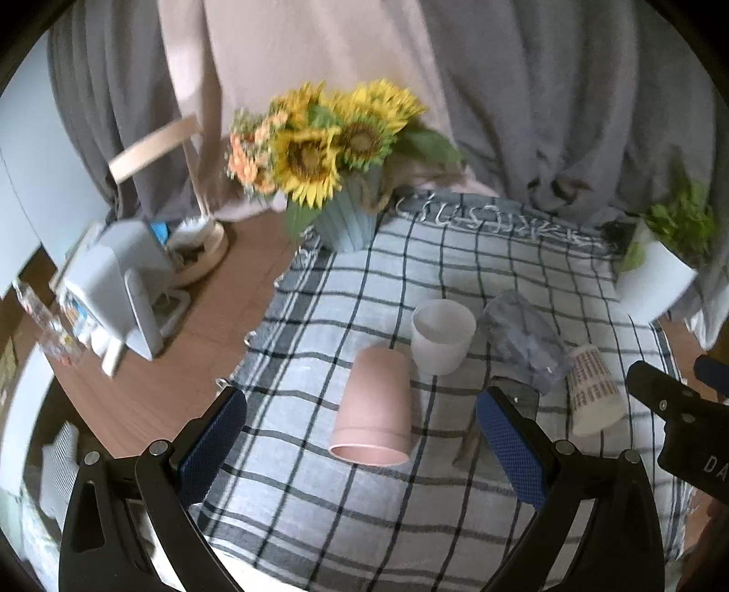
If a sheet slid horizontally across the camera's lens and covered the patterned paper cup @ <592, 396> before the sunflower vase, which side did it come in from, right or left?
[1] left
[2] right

2

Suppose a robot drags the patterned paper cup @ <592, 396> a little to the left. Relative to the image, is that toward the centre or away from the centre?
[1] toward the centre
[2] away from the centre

1

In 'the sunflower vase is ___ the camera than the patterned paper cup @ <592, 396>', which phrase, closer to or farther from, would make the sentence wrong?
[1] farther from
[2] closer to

2

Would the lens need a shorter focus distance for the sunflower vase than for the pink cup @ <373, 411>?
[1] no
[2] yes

1

